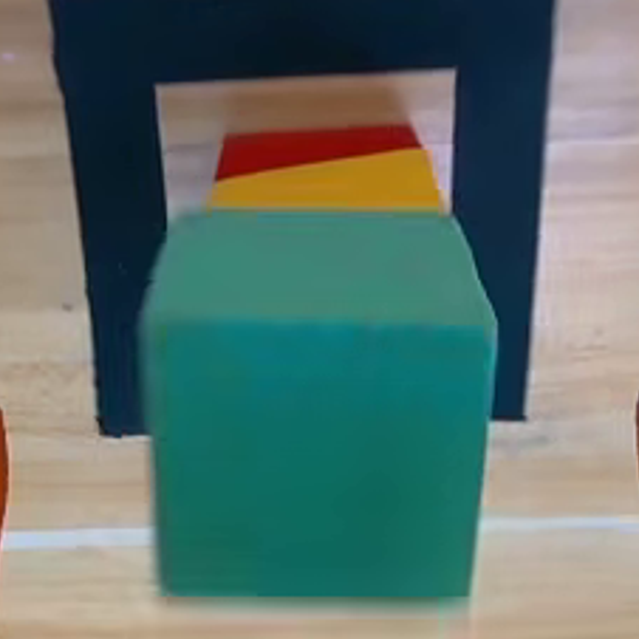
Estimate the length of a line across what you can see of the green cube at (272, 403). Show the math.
Actual size ≈ 4.0 cm
Edges: (144, 402), (489, 407)
Apparent size = √((489 - 144)² + (407 - 402)²) = 345 px
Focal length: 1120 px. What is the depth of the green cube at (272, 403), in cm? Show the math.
Depth = focal length · actual size / apparent size = 1120 · 4.0 / 345 = 13.0 cm
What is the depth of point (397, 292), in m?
0.13
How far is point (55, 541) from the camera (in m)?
0.28
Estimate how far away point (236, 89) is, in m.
0.23
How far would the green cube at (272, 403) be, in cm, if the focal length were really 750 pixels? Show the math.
Depth = focal length · actual size / apparent size = 750 · 4.0 / 345 = 8.7 cm
